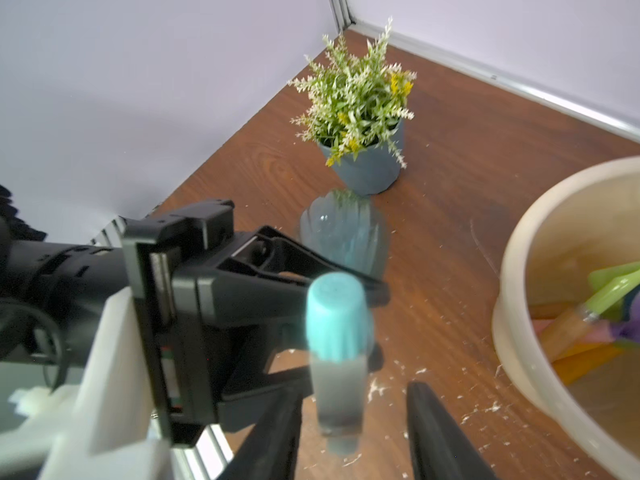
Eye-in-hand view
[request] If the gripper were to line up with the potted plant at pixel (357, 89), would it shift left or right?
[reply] Right
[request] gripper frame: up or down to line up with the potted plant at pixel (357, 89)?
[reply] Up
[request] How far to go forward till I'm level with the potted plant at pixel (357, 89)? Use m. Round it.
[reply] 0.31 m
